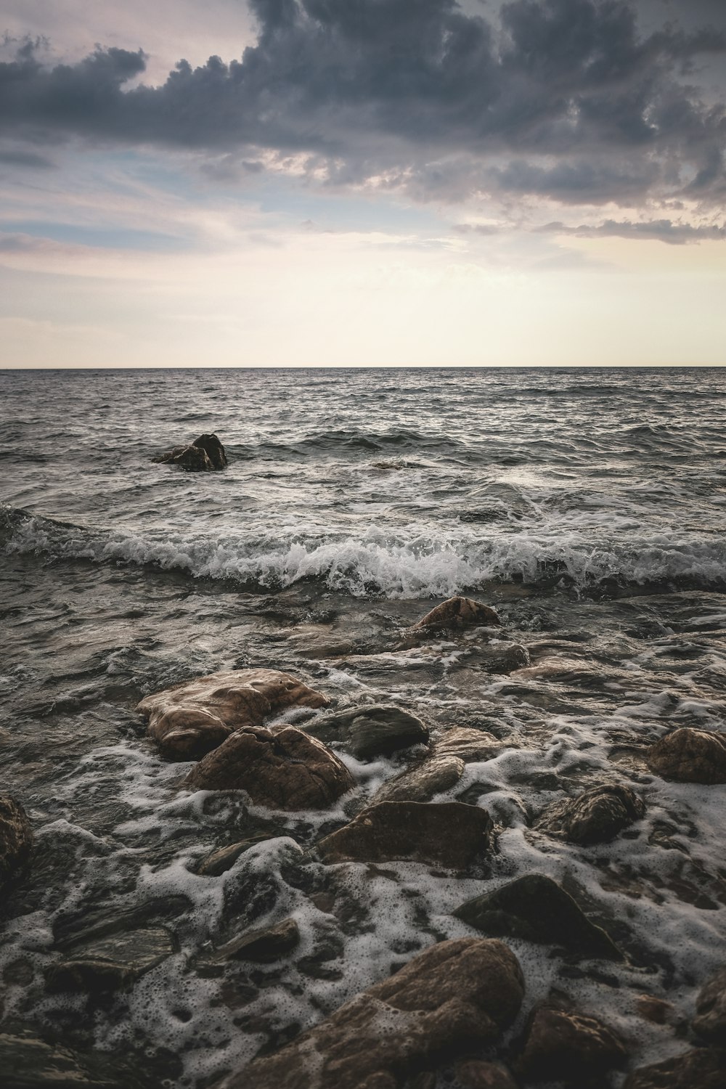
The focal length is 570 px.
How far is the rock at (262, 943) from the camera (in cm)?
225.0
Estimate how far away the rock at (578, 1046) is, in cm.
173.7
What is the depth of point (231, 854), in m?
2.705
